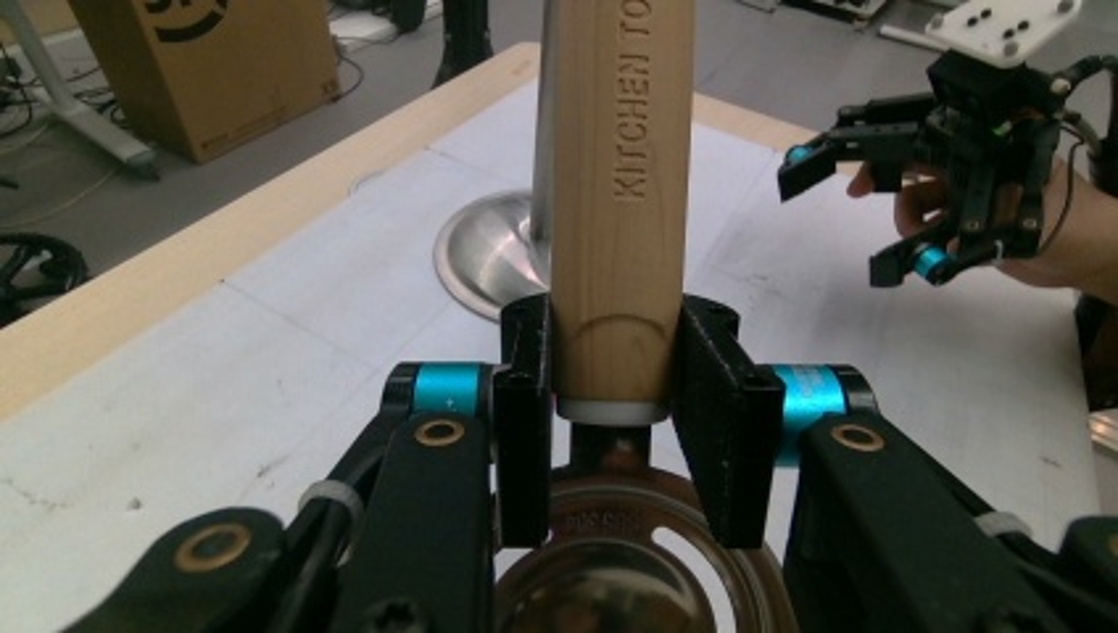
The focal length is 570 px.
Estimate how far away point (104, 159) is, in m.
1.446
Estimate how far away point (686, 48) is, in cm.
9.2
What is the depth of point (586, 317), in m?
0.098
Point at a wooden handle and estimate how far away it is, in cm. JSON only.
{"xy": [623, 38], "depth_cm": 8.8}
